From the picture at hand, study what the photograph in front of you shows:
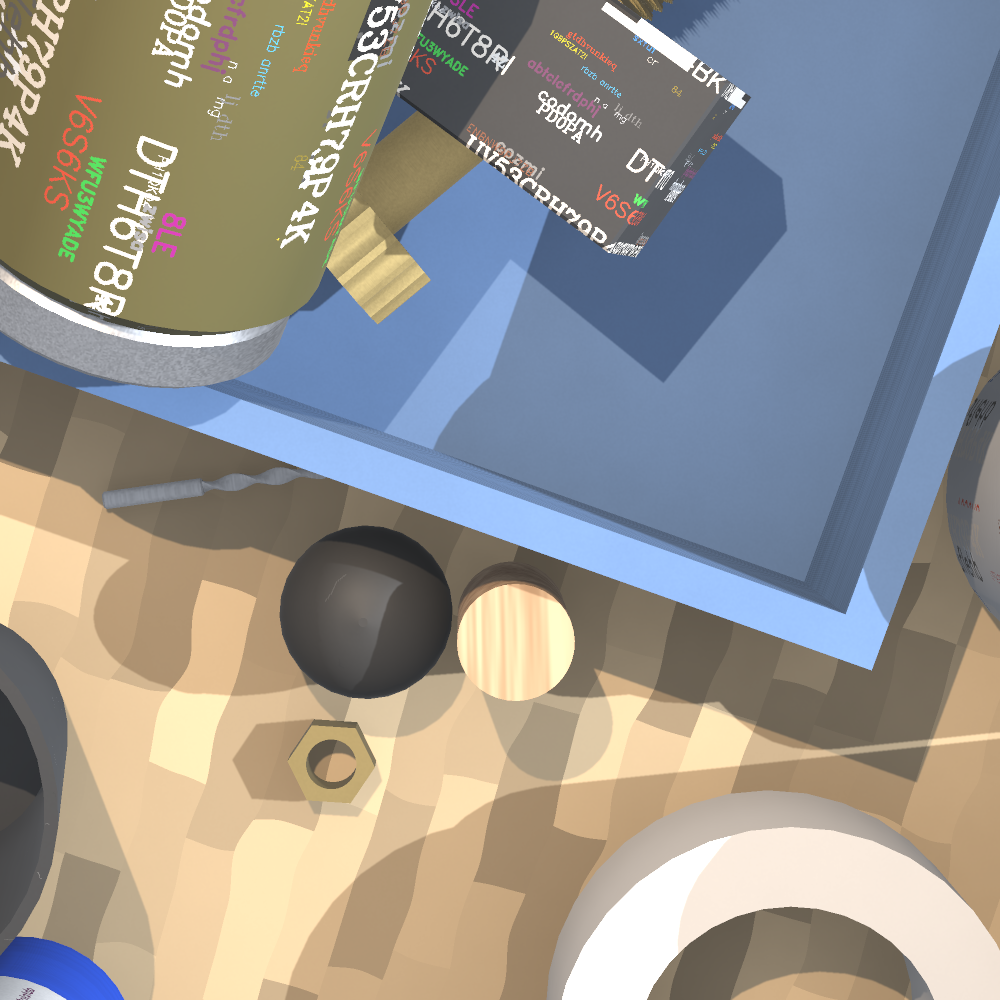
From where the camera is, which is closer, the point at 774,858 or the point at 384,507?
the point at 774,858

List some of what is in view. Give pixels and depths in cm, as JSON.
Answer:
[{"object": "cylinder", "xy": [514, 632], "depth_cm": 61.0}, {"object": "nut", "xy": [323, 787], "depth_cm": 65.8}]

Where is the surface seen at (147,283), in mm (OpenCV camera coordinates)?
(-73, -45, 540)

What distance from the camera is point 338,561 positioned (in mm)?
627

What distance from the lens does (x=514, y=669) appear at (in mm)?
611

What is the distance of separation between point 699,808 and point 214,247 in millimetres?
211

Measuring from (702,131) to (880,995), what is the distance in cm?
23.7

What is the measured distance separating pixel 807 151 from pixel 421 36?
0.120m

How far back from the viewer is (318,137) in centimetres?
53.1

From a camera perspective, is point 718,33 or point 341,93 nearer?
point 341,93

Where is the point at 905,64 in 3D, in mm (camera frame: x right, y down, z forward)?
(102, -110, 654)

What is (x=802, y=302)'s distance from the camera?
658 millimetres

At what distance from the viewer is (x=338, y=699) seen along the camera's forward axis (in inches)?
26.24

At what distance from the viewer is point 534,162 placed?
1.905 ft

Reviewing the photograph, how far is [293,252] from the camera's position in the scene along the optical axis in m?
0.552

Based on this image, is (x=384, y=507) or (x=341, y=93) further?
(x=384, y=507)

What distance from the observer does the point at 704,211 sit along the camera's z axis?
25.82 inches

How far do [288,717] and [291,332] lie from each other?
99 mm
